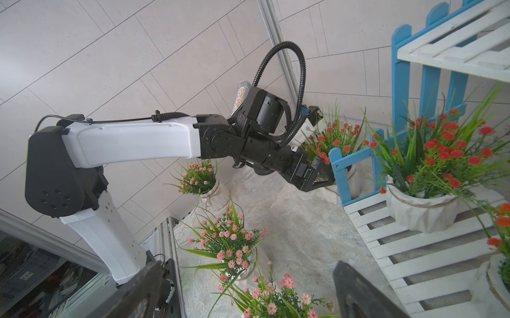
The white pot @ column 427, row 215, left or right of the fingertips, and how much? A rough figure will do.
From here, 28 cm to the right.
In the direction the gripper is pointing, how far off is the white pot @ column 427, row 215? A rough figure will do.
Estimated 15 cm.
